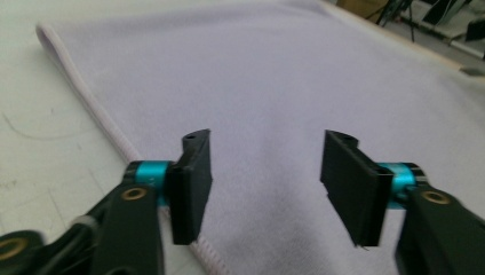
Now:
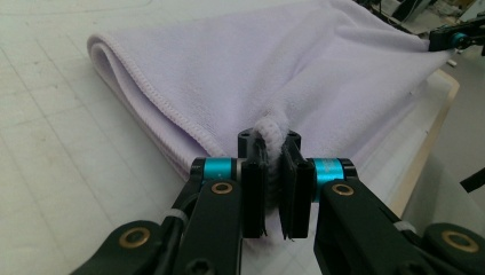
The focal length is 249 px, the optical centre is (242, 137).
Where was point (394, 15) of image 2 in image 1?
[425, 19]
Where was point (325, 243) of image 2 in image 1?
on the gripper
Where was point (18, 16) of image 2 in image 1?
[70, 137]
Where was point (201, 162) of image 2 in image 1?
on the gripper
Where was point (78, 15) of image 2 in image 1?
[133, 119]
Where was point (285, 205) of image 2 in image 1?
on the gripper
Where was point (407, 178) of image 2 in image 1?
out of view
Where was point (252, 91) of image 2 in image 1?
hidden
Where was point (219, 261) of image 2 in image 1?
on the gripper
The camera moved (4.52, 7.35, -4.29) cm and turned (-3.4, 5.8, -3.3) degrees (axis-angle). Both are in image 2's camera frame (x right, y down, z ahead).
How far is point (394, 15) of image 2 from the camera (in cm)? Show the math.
In image 1: (425, 19)
Lens distortion: small
Corrected for the turn = (425, 19) rotated by (3.4, -5.8, 3.3) degrees = (400, 19)
Disparity in x = 400 - 394 = 6 px, too small to triangulate
Depth by eye ≈ 289.1 cm
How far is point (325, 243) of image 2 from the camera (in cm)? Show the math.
In image 1: it moves with the camera, so can't triangulate
Depth by eye ≈ 7.3 cm
